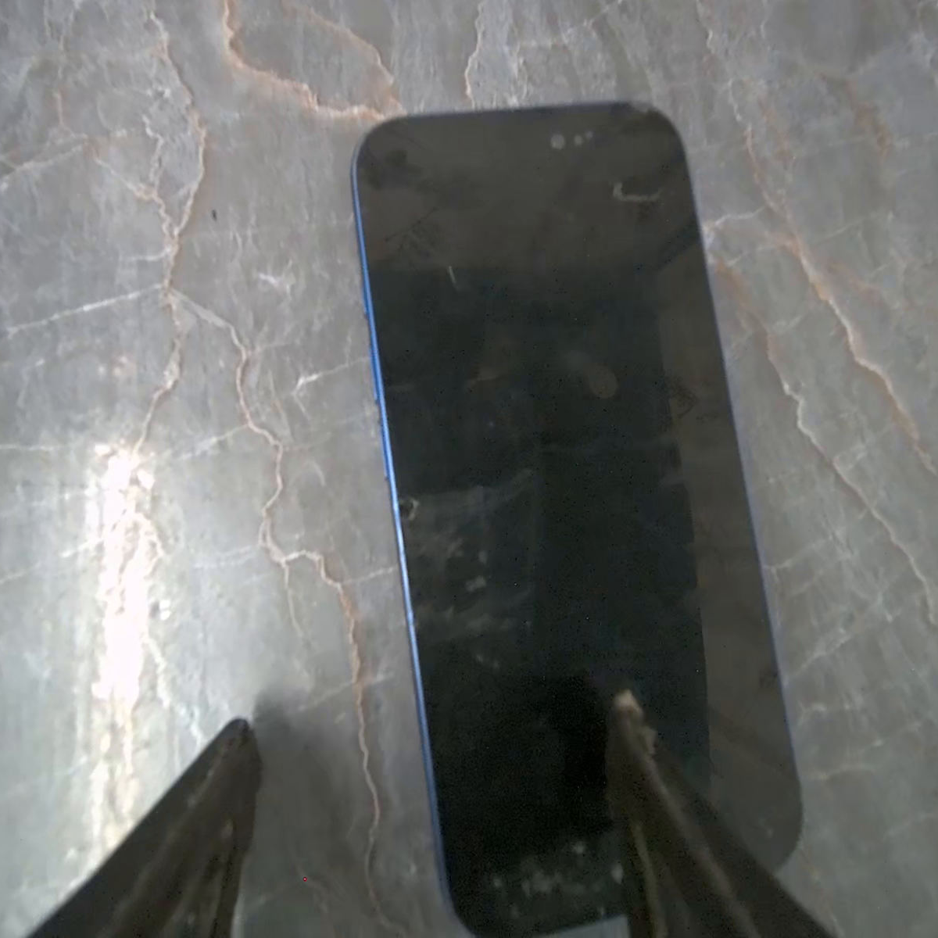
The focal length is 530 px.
Operator: In this wrist-cam shot, should you move up or down to point straight at the phone located at [582, 568]?
Robot: up
Operator: teleop check: sideways distance from claw to the phone located at [582, 568]?
Robot: 32 millimetres right
Operator: Depth estimate for the phone located at [582, 568], please.
Robot: 107 millimetres
